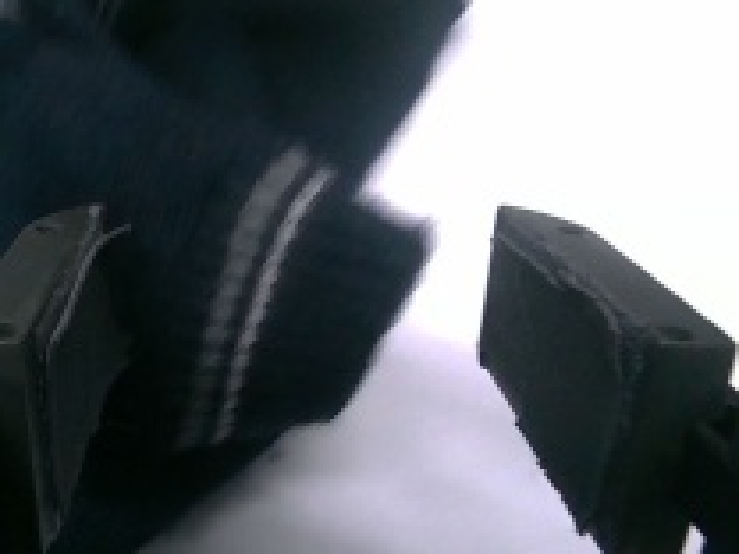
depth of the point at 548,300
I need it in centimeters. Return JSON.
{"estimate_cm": 8.8}
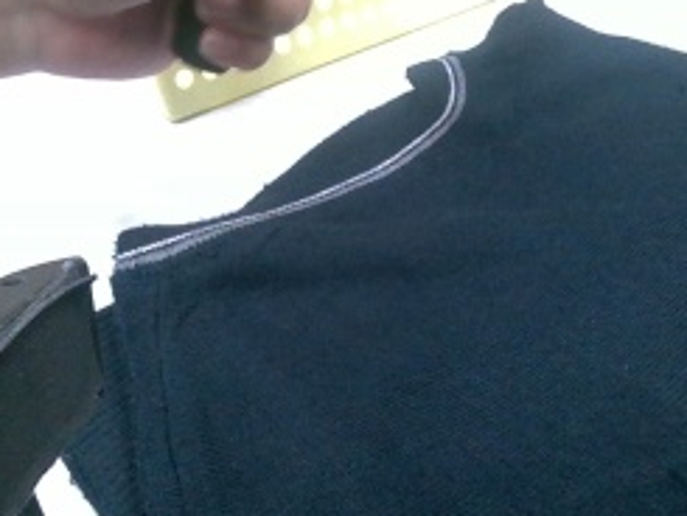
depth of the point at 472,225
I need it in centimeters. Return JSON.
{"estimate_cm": 21.4}
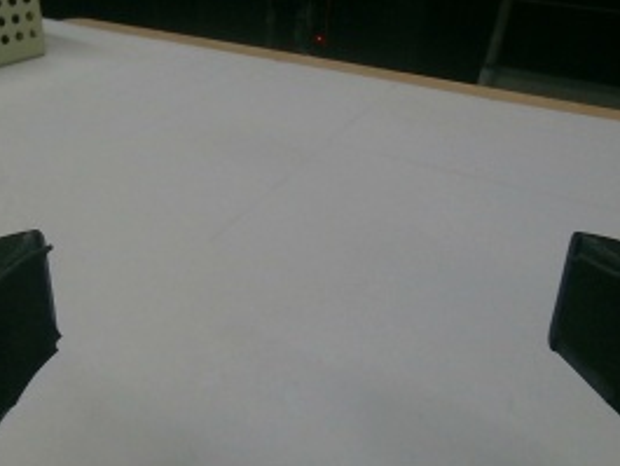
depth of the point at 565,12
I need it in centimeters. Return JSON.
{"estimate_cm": 149.0}
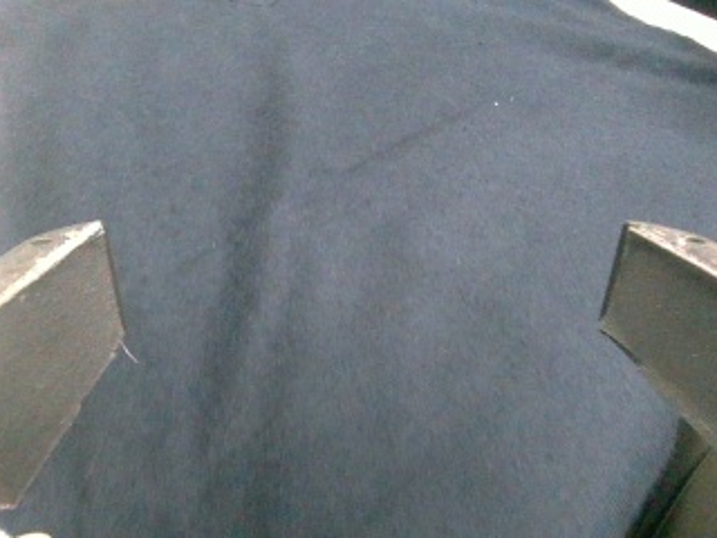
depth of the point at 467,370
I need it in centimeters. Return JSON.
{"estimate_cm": 16.7}
